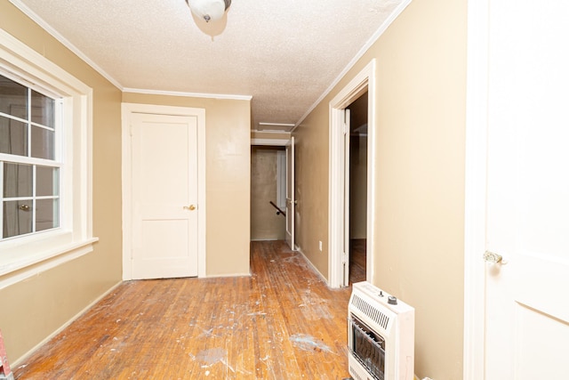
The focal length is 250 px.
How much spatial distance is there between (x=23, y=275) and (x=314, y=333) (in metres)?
2.11

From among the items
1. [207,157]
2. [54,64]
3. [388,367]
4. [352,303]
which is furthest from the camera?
[207,157]

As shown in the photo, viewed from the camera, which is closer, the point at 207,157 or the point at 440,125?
the point at 440,125

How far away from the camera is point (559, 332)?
0.83 metres

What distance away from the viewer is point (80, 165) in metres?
2.28

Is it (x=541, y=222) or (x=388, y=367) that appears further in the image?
(x=388, y=367)

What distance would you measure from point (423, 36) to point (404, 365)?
5.50ft

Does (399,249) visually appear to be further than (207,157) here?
No

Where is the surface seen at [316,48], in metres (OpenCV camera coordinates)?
(0.27, -1.20, 2.07)

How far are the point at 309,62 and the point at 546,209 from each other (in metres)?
2.05

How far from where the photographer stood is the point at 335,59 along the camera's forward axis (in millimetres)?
2238

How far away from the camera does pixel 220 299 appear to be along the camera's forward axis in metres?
2.57

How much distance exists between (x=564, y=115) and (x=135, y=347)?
2.64m

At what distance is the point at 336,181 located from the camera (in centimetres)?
280

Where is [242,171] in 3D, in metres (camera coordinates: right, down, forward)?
(-0.56, -0.25, 3.27)

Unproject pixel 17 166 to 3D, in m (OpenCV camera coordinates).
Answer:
(-1.88, -0.16, 1.72)

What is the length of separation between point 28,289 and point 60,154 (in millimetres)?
1098

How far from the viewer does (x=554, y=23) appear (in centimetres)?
83

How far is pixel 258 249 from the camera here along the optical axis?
15.6 feet

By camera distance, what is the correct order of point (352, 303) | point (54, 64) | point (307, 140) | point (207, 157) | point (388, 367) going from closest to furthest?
point (388, 367), point (352, 303), point (54, 64), point (207, 157), point (307, 140)

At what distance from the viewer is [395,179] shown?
5.35 feet

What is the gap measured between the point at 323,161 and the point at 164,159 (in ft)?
6.59

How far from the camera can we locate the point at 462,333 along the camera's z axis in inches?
45.0
